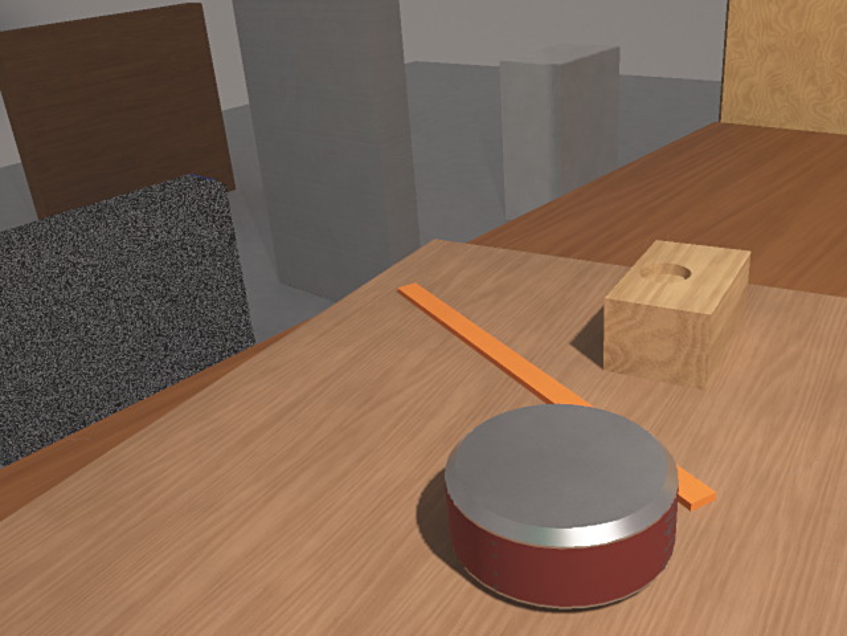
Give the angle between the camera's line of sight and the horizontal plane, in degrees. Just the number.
26
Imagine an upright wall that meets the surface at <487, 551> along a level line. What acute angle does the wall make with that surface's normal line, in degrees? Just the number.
90
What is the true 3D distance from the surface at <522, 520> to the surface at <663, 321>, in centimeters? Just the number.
16.3
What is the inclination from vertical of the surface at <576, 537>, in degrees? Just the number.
45
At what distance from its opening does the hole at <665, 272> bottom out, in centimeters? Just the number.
0.6
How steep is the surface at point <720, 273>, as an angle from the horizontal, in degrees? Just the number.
0
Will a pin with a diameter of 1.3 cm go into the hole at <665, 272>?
Yes
